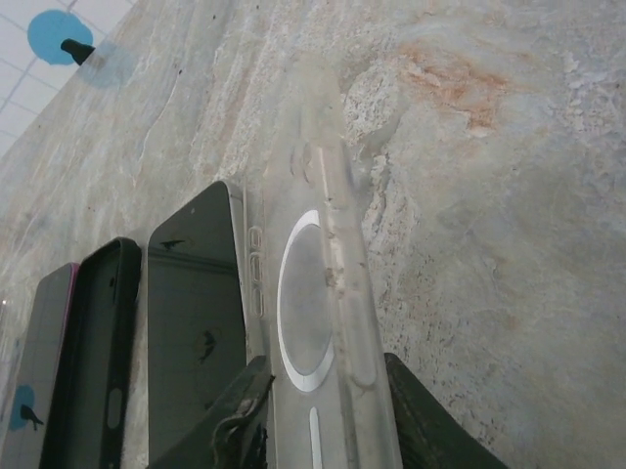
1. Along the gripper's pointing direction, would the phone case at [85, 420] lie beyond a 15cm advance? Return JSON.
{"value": false}
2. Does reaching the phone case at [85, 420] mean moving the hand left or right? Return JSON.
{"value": "left"}
